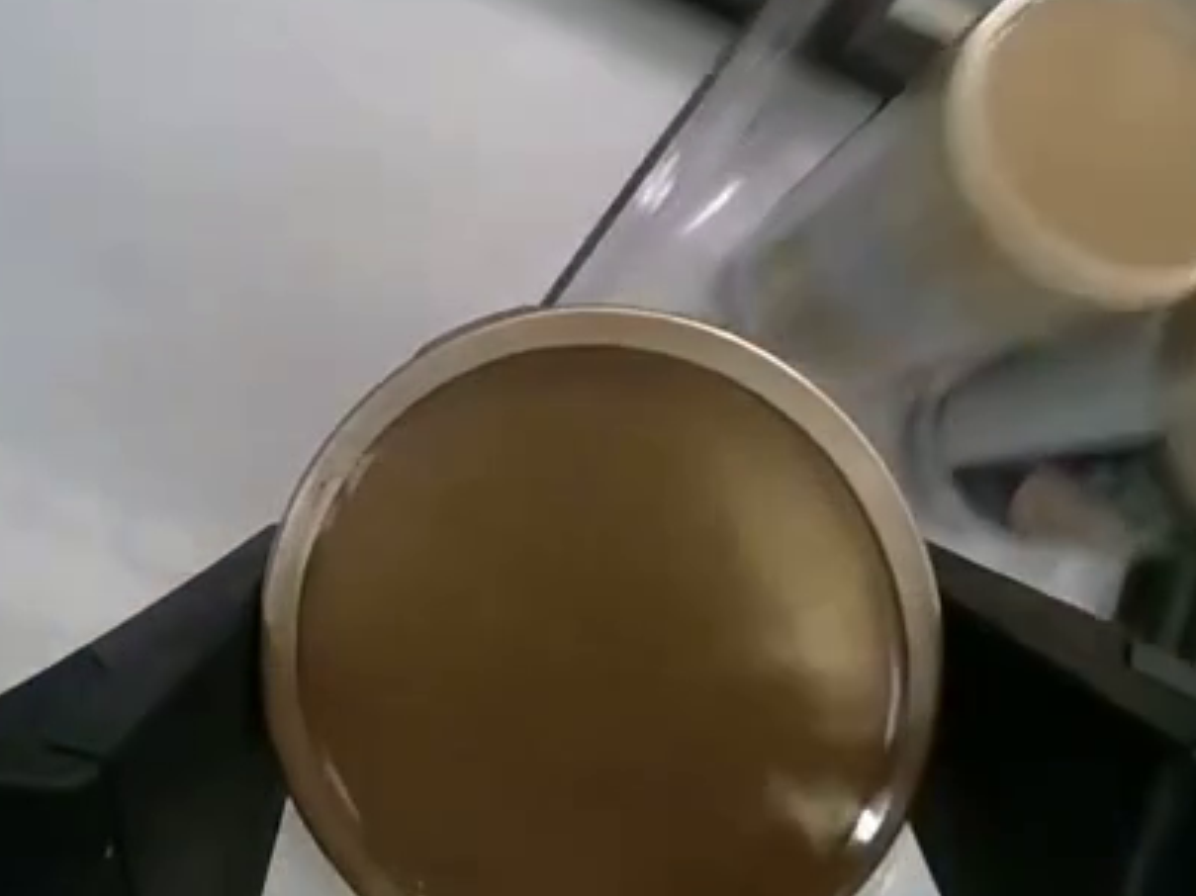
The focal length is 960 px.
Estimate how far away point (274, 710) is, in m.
0.08
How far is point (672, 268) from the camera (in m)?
0.27
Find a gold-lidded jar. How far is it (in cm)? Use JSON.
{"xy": [606, 603], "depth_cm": 8.2}
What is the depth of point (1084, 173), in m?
0.16
